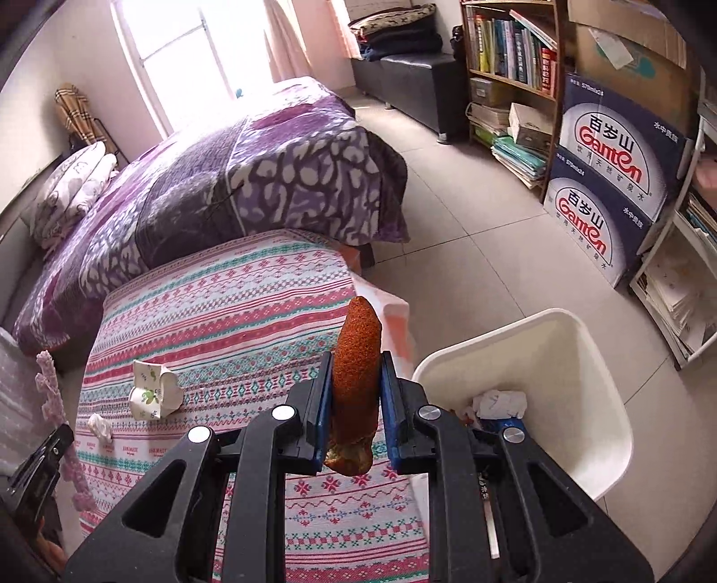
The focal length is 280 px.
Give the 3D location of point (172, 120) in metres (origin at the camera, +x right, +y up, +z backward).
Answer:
(-1.688, 1.563, -1.705)

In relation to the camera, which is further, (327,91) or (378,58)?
(378,58)

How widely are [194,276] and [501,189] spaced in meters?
0.92

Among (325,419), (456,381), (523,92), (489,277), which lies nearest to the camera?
(325,419)

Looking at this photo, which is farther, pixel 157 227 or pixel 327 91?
pixel 327 91

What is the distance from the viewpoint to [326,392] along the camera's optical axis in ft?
0.29

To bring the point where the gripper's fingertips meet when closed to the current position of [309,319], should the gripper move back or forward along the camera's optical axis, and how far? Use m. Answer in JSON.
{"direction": "forward", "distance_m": 0.184}

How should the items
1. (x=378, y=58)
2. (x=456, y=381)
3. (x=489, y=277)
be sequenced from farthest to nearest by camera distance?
(x=378, y=58), (x=489, y=277), (x=456, y=381)

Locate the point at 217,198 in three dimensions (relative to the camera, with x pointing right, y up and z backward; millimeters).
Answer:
(-265, 176, -448)

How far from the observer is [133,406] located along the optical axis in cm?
24.5

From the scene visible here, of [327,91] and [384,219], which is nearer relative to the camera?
[384,219]

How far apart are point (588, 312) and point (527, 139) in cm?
54.1

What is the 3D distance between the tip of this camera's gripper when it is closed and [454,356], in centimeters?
16.5

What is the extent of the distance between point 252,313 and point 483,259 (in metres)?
0.56

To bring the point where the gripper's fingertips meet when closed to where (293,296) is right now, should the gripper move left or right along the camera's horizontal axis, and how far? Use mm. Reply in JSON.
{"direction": "left", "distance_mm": 82}

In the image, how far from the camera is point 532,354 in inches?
12.20

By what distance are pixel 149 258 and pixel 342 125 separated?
0.49m

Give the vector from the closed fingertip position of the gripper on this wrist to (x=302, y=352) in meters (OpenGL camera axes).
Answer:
(-0.061, -0.027, -0.159)

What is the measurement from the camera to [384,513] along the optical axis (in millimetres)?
182

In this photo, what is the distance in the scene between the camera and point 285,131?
0.51m

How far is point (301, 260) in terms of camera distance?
1.310 ft

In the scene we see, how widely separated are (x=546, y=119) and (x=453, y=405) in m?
0.89

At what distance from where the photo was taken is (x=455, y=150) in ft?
3.29

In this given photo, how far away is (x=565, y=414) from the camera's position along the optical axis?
0.899ft

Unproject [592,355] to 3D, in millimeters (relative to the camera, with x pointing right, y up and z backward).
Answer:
(260, -70, -219)

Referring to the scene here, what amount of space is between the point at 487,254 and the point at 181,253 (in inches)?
28.11

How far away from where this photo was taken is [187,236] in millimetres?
464
